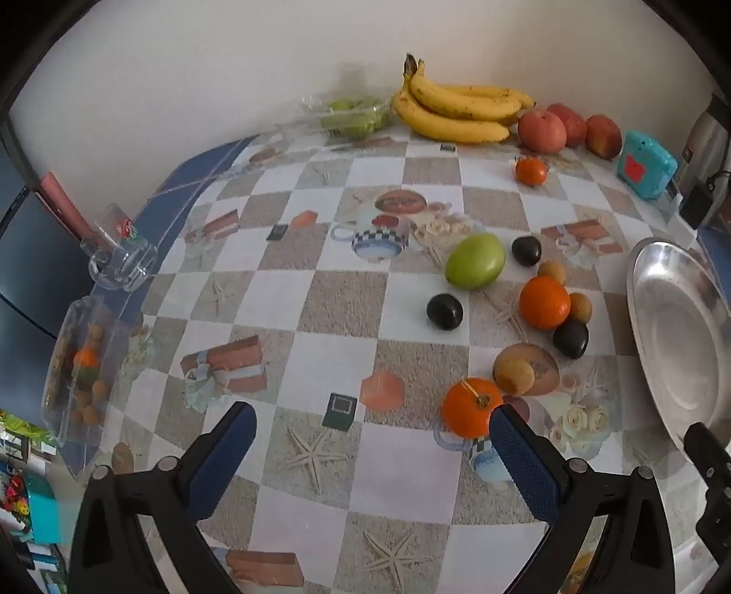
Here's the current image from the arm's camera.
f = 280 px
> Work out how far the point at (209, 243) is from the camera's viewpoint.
roughly 304 mm
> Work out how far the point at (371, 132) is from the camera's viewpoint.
roughly 360 mm
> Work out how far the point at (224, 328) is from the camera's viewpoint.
roughly 237 mm
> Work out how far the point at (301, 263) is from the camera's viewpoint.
roughly 257 mm
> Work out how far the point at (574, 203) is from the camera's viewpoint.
roughly 241 mm
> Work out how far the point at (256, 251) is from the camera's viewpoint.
roughly 277 mm
